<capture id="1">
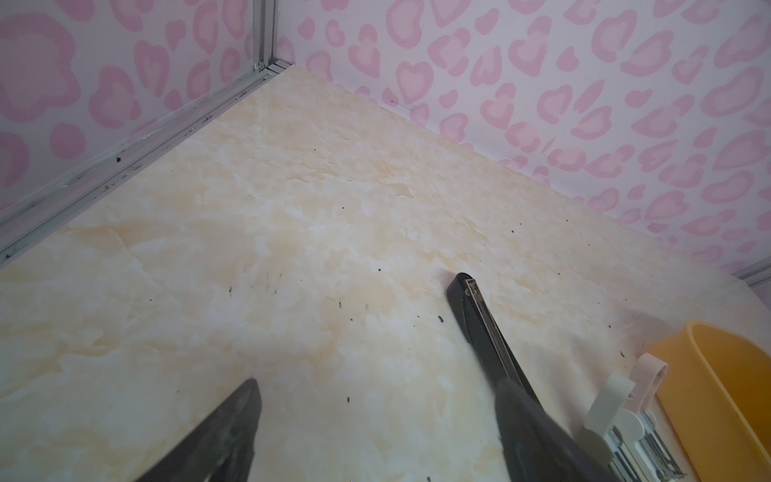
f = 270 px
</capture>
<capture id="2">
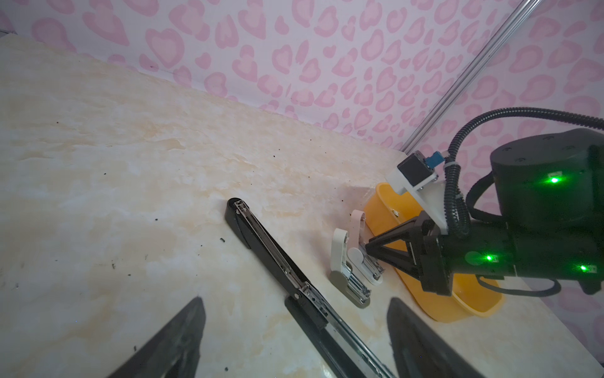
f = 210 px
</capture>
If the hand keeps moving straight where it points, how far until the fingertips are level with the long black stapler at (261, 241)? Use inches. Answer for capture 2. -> around 5.8 inches
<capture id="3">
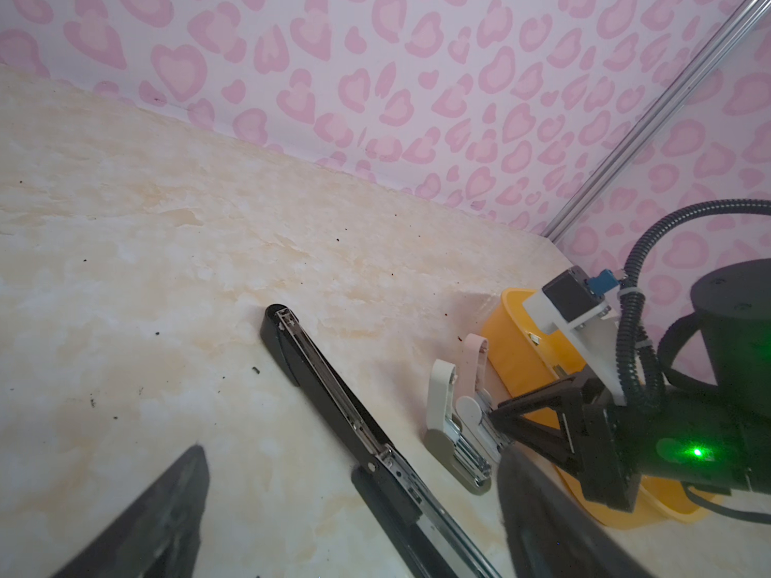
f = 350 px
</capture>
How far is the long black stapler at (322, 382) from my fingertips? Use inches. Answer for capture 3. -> around 7.1 inches
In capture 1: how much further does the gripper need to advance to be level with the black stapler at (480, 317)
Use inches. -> around 5.7 inches
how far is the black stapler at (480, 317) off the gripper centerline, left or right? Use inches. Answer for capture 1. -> right 4.2 inches
